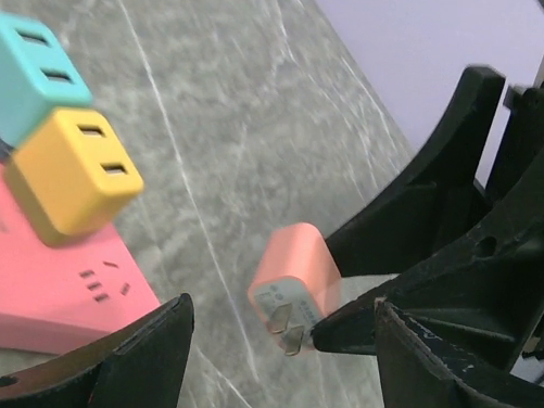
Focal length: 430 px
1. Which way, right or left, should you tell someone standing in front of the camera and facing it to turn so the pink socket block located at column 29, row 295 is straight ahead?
right
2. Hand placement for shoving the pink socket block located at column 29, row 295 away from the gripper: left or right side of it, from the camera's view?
right
